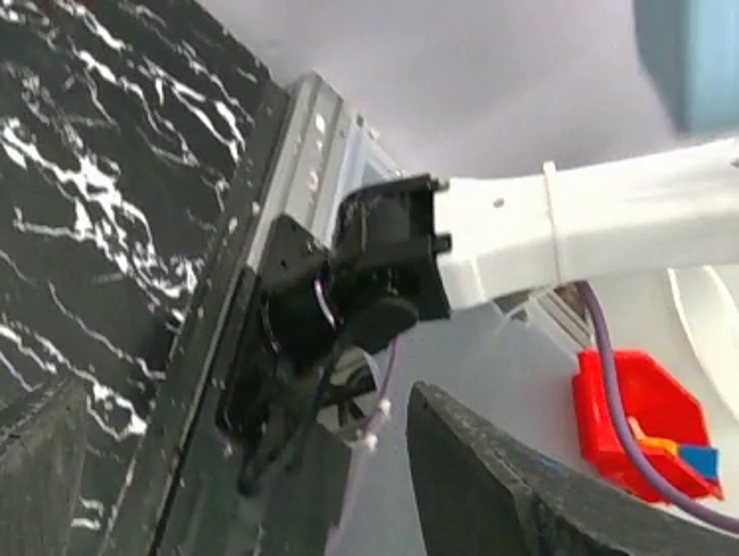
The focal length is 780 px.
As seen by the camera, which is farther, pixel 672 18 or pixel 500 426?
pixel 500 426

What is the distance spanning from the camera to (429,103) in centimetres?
75.4

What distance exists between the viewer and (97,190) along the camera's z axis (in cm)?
47.4

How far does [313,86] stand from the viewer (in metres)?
0.73

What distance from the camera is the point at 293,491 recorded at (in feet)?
1.63

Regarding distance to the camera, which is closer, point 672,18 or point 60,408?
point 60,408

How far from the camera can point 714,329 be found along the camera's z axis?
3.799ft

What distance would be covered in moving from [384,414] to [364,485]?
0.219 ft

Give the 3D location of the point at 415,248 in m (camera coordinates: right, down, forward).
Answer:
(0.025, -0.016, 0.446)

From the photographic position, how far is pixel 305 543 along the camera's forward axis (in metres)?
0.49

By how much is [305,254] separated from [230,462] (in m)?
0.19

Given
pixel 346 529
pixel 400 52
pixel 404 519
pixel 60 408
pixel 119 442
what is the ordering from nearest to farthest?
pixel 60 408 → pixel 119 442 → pixel 346 529 → pixel 404 519 → pixel 400 52

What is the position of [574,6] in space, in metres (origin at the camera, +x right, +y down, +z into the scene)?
(0.165, -0.221, 0.670)

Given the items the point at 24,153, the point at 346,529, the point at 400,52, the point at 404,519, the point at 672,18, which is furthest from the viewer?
the point at 400,52

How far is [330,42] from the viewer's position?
70.6 centimetres

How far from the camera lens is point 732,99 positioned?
0.16 m

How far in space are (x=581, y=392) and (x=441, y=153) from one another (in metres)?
0.30

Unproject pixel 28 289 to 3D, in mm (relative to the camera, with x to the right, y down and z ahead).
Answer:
(-187, 6, 405)

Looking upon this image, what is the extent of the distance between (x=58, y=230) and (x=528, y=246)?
0.879 ft

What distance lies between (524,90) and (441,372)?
0.27 m

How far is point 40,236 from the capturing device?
1.396ft

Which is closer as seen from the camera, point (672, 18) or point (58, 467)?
point (58, 467)

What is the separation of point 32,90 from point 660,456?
0.69 m
